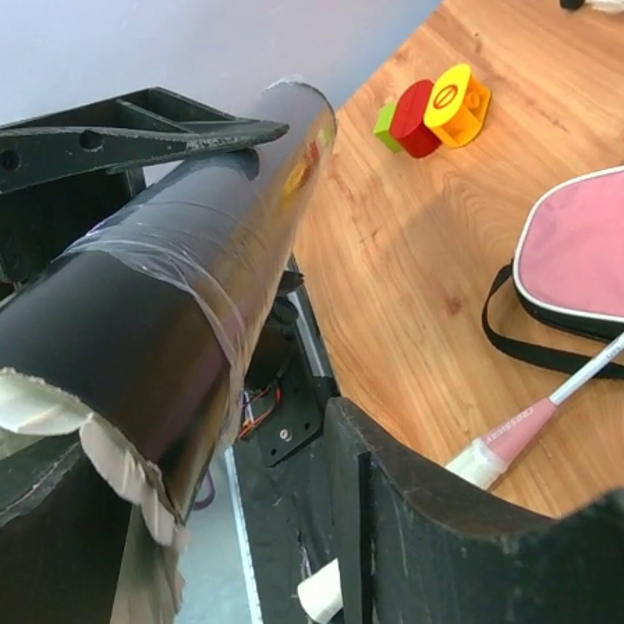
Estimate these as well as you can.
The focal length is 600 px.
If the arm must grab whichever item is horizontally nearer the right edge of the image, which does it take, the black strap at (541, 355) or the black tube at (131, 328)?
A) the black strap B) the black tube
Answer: A) the black strap
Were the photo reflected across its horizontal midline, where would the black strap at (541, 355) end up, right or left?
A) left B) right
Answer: B) right
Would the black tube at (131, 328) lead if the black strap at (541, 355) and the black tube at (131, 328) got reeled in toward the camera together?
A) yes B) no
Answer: A) yes
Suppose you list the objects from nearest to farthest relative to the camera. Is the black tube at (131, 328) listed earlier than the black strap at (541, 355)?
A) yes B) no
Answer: A) yes
